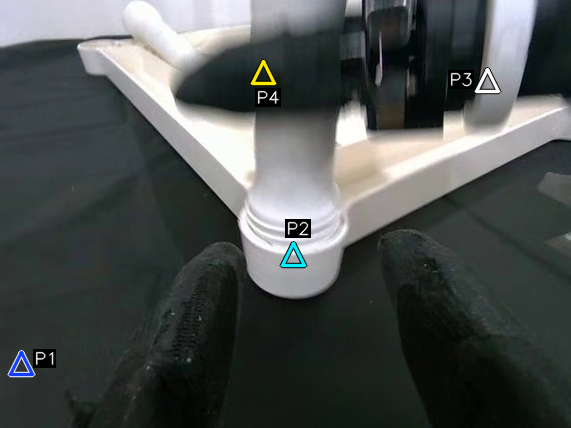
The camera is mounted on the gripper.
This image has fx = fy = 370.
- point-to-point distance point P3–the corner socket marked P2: 11.1 cm
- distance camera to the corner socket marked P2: 18.3 cm
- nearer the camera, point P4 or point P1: Point P4
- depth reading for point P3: 11.5 cm
